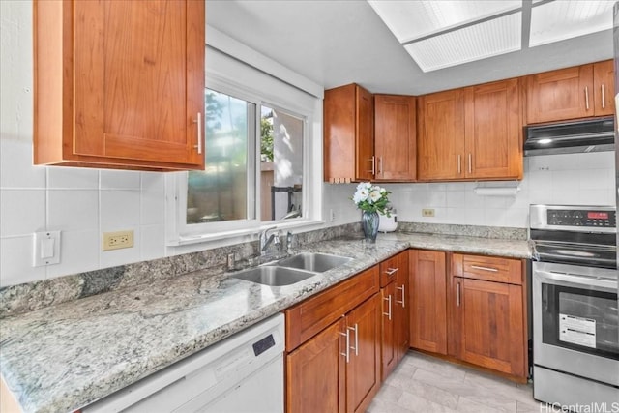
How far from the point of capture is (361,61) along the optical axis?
6.64 feet

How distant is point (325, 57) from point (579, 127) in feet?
5.89

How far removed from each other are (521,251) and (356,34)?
1775 millimetres

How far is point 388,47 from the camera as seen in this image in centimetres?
183

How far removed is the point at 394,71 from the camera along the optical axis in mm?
2188

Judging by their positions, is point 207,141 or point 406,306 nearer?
point 207,141

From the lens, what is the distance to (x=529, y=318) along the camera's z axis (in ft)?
6.71

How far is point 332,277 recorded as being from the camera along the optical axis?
1445 mm

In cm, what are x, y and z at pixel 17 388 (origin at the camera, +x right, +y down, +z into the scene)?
(-62, 38, 63)

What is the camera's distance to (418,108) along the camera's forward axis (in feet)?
9.06

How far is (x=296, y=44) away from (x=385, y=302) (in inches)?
67.8

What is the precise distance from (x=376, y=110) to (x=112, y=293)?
238 centimetres

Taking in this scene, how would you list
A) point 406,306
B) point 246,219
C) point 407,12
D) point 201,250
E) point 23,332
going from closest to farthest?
point 23,332 → point 407,12 → point 201,250 → point 246,219 → point 406,306

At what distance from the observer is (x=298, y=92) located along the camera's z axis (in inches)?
92.9

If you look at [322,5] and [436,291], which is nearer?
[322,5]

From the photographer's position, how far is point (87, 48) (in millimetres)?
875

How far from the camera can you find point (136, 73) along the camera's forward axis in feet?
3.24

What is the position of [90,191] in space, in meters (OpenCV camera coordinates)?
(-0.87, -0.06, 1.19)

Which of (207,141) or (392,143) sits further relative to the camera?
(392,143)

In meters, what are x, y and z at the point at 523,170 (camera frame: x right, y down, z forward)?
(1.78, -0.30, 2.50)

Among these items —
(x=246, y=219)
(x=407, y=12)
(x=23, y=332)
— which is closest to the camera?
(x=23, y=332)

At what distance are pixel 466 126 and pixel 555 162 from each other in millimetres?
739

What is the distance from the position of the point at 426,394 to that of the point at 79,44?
2506mm
